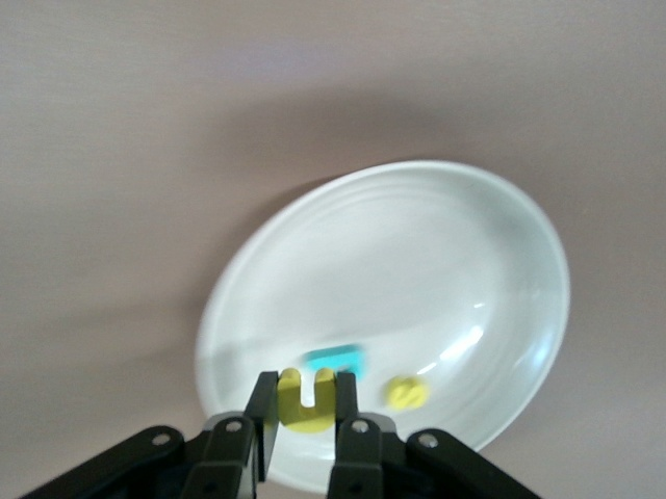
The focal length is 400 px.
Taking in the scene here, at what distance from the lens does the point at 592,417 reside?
299 mm

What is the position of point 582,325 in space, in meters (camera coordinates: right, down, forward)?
(0.163, 0.050, 0.264)

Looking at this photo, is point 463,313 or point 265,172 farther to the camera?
point 463,313

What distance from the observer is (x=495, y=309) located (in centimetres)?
23.5

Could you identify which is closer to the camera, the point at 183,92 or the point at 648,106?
the point at 183,92

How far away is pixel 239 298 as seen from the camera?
191 mm

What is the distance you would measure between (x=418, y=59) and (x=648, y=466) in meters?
0.381

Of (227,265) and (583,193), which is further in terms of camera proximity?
(583,193)

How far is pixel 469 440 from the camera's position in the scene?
0.830 ft

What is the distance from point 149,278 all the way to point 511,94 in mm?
199

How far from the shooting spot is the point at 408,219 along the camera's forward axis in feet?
0.669

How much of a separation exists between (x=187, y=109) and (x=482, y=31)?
0.455 ft

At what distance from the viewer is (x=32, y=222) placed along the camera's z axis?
0.566 ft

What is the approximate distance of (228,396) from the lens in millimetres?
204

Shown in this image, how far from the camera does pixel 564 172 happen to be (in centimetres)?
22.2

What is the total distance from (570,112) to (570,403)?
0.672ft

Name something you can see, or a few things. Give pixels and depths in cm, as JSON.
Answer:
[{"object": "beige plate", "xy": [416, 251], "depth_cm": 21.3}]

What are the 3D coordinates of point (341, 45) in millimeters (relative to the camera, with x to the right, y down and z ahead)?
(3, -90, 175)
